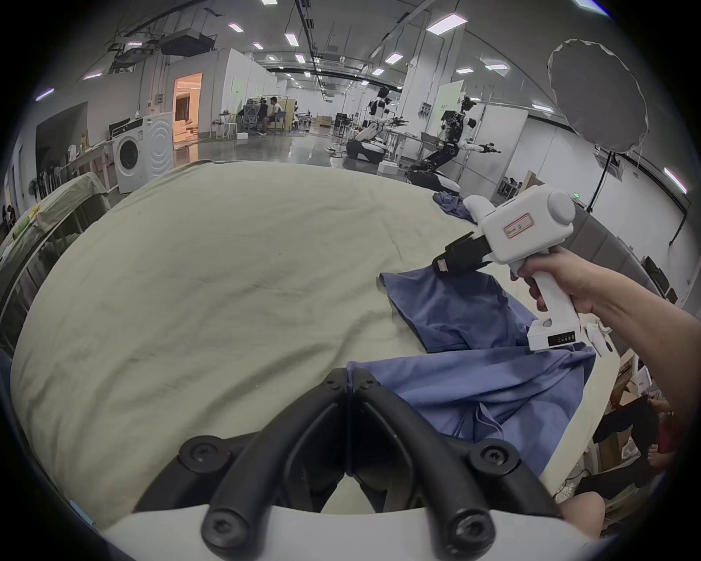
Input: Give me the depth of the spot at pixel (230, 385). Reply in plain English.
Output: Around 15.6 cm.
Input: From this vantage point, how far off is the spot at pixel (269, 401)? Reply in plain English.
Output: Estimated at 15.6 cm.
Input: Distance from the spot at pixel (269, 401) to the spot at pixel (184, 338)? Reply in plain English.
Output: 11.8 cm or so.
